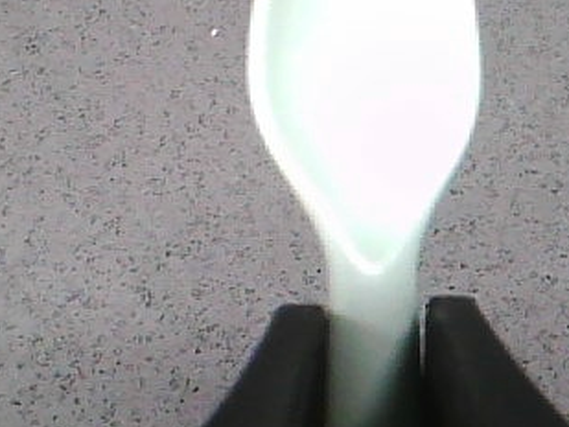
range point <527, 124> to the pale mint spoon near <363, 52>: 0.296 meters
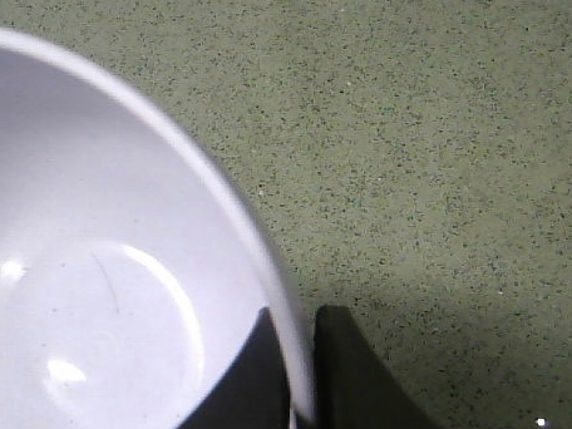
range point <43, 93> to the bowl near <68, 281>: 0.051 meters
